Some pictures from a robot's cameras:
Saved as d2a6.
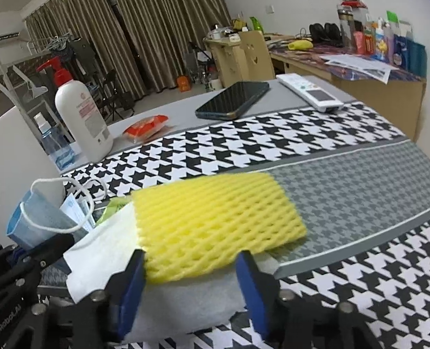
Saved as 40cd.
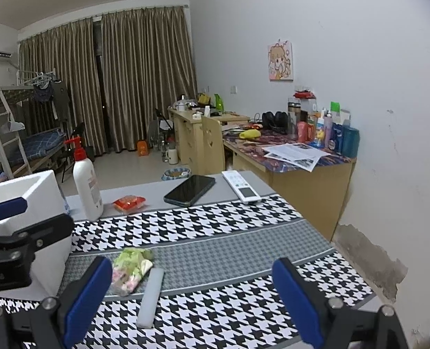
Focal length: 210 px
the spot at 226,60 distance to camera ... 2.19 meters
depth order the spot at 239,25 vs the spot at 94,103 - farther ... The spot at 94,103
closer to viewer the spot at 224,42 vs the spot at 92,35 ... The spot at 224,42
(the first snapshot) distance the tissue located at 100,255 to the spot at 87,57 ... 3.62 meters
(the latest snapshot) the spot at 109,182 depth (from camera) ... 2.35 meters
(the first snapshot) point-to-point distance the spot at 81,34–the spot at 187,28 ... 1.74 meters
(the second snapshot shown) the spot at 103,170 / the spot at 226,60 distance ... 2.19 meters
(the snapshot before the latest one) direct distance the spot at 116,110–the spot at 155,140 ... 3.23 meters
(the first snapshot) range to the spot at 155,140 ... 0.31 meters
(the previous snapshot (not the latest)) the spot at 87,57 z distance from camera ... 2.52 meters
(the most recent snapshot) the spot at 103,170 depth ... 2.73 meters
